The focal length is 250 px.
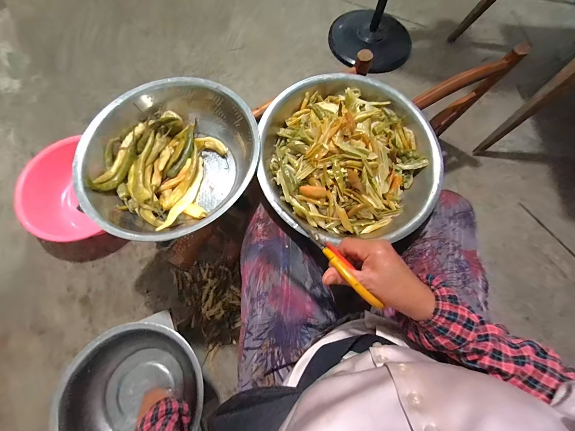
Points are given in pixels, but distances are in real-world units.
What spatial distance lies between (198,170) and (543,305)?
120.6cm

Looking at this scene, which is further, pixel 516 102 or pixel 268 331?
pixel 516 102

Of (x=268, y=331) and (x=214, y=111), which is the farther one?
(x=214, y=111)

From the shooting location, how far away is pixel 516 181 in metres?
1.001

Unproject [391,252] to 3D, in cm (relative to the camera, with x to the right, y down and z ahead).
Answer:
(12.7, 4.6, 31.2)

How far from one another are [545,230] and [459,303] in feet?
3.497

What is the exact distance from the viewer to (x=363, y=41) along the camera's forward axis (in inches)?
47.87

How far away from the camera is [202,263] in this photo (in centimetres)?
85.0

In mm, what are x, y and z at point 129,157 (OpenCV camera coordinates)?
(-332, -122, 536)

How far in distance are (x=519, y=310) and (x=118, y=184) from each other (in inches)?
50.19

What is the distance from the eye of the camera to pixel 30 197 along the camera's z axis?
791 millimetres

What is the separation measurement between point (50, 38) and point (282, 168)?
1.555m

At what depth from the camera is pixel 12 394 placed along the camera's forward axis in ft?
2.418

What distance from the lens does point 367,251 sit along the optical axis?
31.8 cm

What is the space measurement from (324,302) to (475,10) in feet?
4.773

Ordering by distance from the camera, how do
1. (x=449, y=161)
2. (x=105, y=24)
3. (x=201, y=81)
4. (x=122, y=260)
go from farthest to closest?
(x=105, y=24)
(x=449, y=161)
(x=122, y=260)
(x=201, y=81)

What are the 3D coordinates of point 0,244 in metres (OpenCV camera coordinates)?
(-0.971, 0.098, 0.862)

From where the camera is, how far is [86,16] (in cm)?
131.9

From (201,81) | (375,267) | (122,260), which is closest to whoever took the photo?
(375,267)

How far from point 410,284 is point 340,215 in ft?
0.651

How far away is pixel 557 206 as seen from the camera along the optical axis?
3.335 feet

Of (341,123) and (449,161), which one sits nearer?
(341,123)

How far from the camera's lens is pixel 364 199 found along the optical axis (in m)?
0.476
